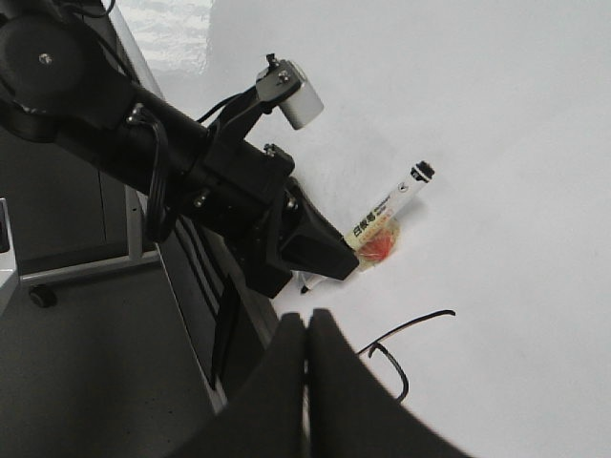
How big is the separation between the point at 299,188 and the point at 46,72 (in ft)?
0.541

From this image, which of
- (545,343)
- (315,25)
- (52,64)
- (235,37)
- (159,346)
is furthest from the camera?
(159,346)

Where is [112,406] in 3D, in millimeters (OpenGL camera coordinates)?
(-505, -481, -1207)

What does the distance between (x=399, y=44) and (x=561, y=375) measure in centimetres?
30.3

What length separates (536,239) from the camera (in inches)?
12.16

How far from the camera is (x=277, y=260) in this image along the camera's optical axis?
11.50 inches

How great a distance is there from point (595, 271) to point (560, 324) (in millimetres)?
39

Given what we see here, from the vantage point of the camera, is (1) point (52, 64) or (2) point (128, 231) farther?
(2) point (128, 231)

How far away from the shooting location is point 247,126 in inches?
11.64

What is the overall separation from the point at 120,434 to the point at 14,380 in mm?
409

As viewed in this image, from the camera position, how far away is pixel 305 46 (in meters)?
0.495

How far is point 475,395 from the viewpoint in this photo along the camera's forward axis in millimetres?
290

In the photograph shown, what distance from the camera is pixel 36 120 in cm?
26.7

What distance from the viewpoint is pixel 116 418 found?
1188 millimetres

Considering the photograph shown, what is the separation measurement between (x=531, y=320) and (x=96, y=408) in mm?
1226

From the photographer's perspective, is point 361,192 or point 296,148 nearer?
point 361,192

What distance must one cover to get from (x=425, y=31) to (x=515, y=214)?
0.640 ft

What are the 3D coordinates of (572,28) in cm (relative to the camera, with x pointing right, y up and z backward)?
(19.9, 14.4, -35.6)

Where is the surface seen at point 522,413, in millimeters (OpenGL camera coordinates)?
(124, -113, -275)

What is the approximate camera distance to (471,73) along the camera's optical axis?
0.382 meters

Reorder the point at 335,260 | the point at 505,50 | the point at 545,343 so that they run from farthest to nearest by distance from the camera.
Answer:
the point at 505,50 > the point at 335,260 > the point at 545,343

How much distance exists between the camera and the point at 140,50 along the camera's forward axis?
0.632m

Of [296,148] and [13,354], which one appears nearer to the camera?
[296,148]
